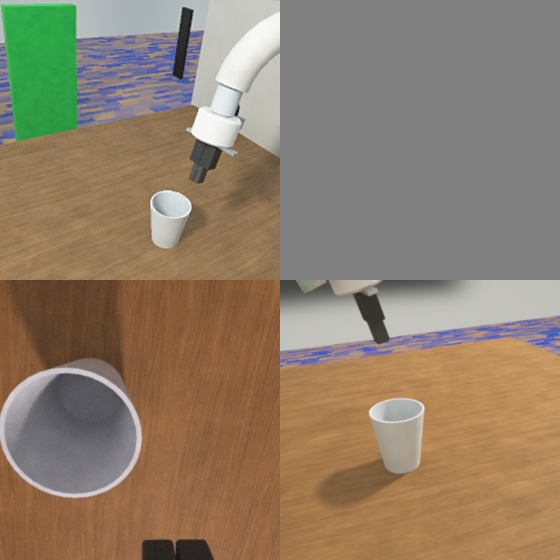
In terms of distance to the camera, between the cup at x=71, y=429 and pixel x=15, y=477 the larger belongs to pixel x=15, y=477.
The distance of pixel x=30, y=452 from pixel x=15, y=477 is about 11.5 cm.
Seen from the camera, pixel x=235, y=534 lies at a depth of 34.5 cm.
